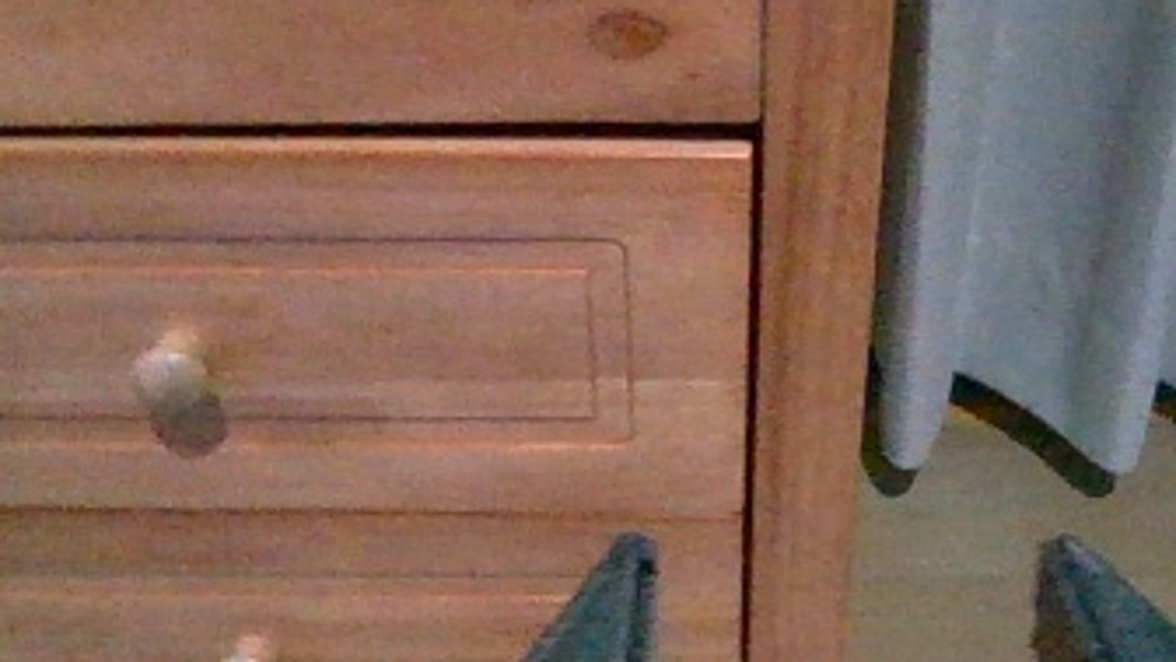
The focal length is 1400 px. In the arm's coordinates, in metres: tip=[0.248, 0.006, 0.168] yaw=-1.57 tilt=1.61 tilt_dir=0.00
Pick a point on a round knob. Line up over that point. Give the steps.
Round knob: pixel (173, 387)
Where the gripper would land: below the picture
Offset right in the picture ≈ -0.196 m
Offset up in the picture ≈ 0.310 m
Picture right, in the arm's axes = (cos(yaw), sin(yaw)) = (cos(-1.57), sin(-1.57)) = (0.001, -1.000)
Picture up, in the arm's axes = (-sin(yaw), cos(yaw)) = (1.000, 0.001)
Move = offset right × picture right + offset up × picture up = -0.196 × (0.001, -1.000) + 0.310 × (1.000, 0.001) = (0.310, 0.196) m
Goal = tip + move = (0.248, 0.006) + (0.310, 0.196) = (0.558, 0.202) m
Distance to move = √(0.310² + 0.196²) = 0.367 m
Lined up before the move (within 0.02 m)? 0.367 ≥ 0.02, so no
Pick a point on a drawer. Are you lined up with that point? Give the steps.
Drawer: pixel (411, 323)
Where the gripper would land: below the picture
Offset right in the picture ≈ -0.117 m
Offset up in the picture ≈ 0.320 m
Picture right, in the arm's axes = (cos(yaw), sin(yaw)) = (cos(-1.57), sin(-1.57)) = (0.001, -1.000)
Picture up, in the arm's axes = (-sin(yaw), cos(yaw)) = (1.000, 0.001)
Move = offset right × picture right + offset up × picture up = -0.117 × (0.001, -1.000) + 0.320 × (1.000, 0.001) = (0.320, 0.117) m
Goal = tip + move = (0.248, 0.006) + (0.320, 0.117) = (0.568, 0.123) m
Distance to move = √(0.320² + 0.117²) = 0.341 m
Lined up (within 0.02 m)? 0.341 ≥ 0.02, so no
